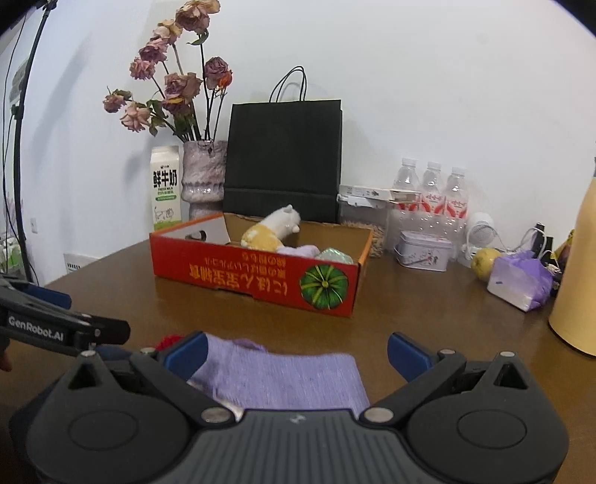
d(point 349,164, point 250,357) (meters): 0.540
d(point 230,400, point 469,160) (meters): 0.695
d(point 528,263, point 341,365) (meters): 0.398
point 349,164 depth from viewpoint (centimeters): 62.2
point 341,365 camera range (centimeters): 23.8
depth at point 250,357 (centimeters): 22.2
